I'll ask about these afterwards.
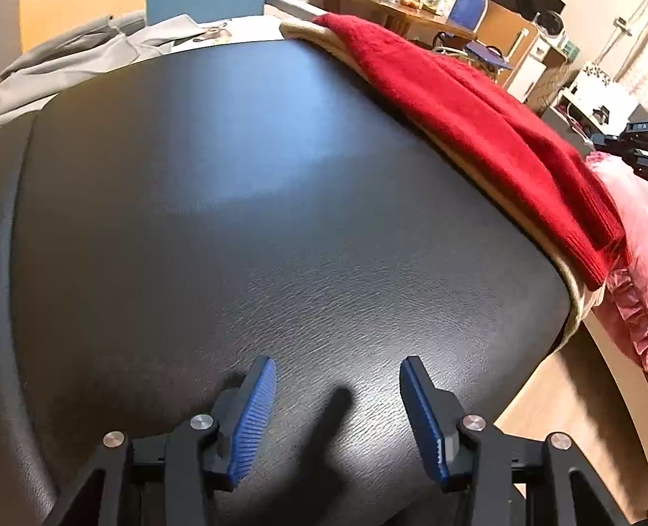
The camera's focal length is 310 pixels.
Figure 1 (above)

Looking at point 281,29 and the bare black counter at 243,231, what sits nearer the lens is the bare black counter at 243,231.
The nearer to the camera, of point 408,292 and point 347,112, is point 408,292.
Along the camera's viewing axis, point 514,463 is 0.059 metres out.
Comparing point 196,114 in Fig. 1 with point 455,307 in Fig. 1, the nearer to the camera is point 455,307 in Fig. 1.
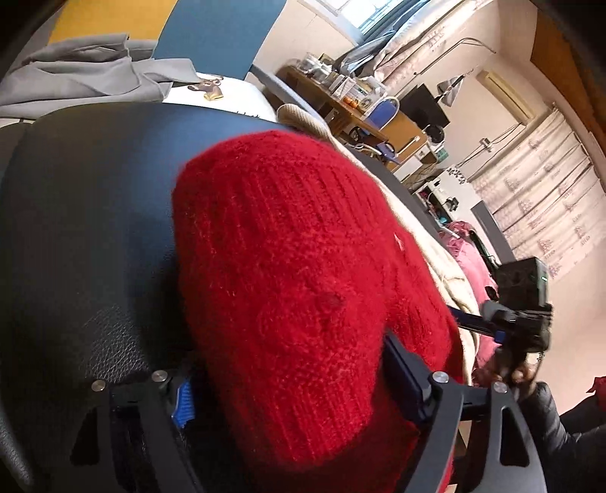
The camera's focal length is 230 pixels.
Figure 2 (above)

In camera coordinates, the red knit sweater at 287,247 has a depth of 0.074 metres.
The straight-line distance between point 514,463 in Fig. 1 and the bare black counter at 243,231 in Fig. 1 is 0.185 metres.
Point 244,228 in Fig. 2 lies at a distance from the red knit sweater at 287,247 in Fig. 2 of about 0.016 metres.
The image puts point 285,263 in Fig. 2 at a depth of 0.073 metres.
